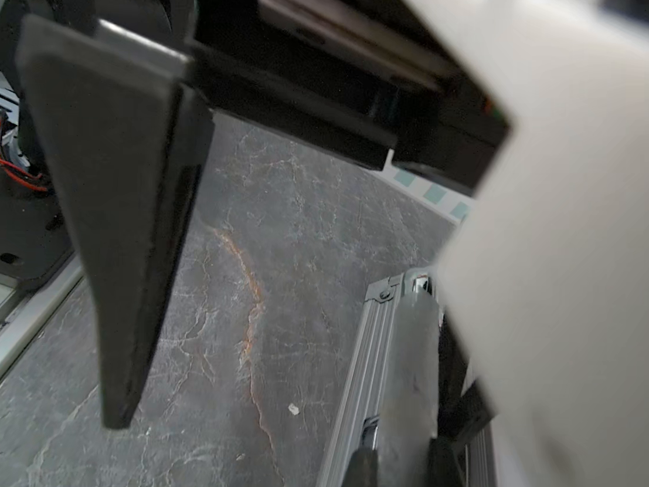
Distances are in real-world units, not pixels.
From the point at x=388, y=415, how far is the point at x=290, y=391? -> Around 20.3 cm
From the point at x=285, y=364, how far is the point at x=63, y=398? -> Around 12.8 cm
From the point at x=319, y=408, how far is the point at x=337, y=217? -> Around 21.2 cm
The point at x=63, y=398 — depth? -> Around 23.3 cm
How far is the point at x=337, y=217 from me, looking through this camera? -> Around 45.0 cm
Determine whether the point at x=285, y=364 is positioned farther from the camera than the point at x=388, y=415. Yes or no? -> Yes
